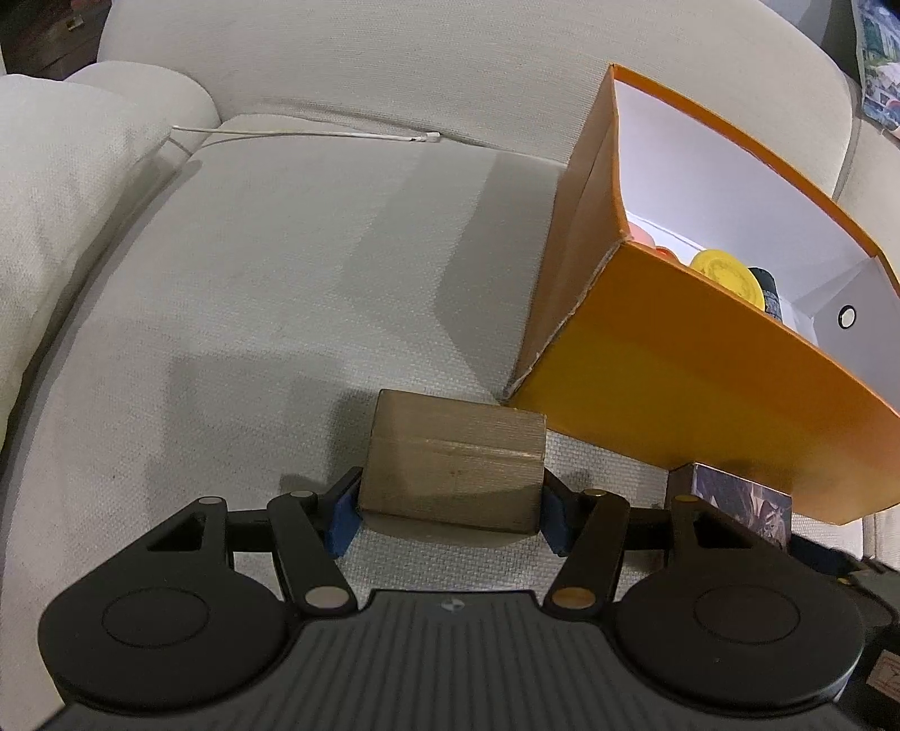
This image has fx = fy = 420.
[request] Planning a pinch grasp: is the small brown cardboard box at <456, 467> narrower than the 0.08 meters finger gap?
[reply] yes
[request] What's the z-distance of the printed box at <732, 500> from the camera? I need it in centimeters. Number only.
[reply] 18.0
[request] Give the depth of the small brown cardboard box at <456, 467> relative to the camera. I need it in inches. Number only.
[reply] 4.9
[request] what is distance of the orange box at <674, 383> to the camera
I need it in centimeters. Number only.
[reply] 14.5
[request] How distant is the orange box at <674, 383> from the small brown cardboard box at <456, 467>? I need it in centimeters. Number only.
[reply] 9.0
